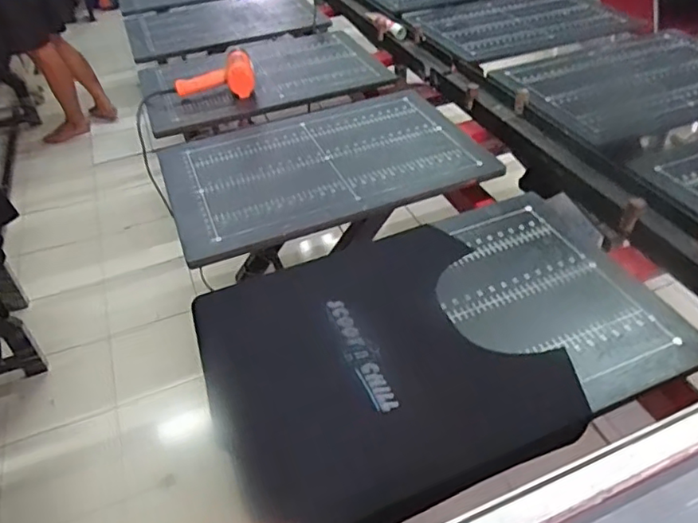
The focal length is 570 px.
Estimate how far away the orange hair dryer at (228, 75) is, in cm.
136.8
